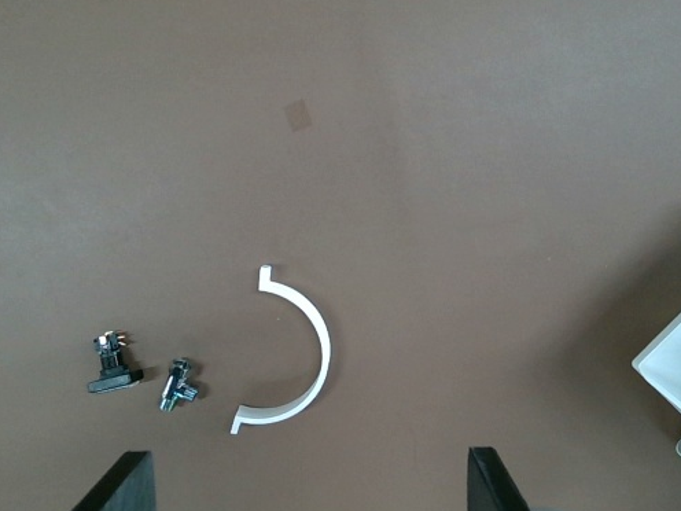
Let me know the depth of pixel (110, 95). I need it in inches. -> It's about 22.6 in away.
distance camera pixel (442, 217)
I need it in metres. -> Around 0.576 m.
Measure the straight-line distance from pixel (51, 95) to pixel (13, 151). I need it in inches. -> 3.0 in or so.
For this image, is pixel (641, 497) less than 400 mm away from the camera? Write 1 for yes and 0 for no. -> 0
